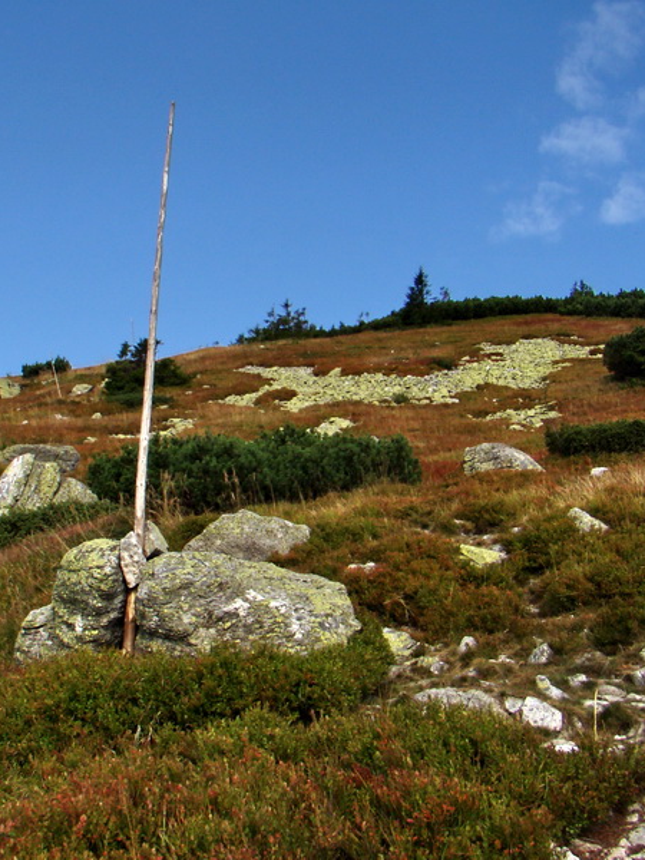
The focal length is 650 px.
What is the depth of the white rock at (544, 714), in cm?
539.1
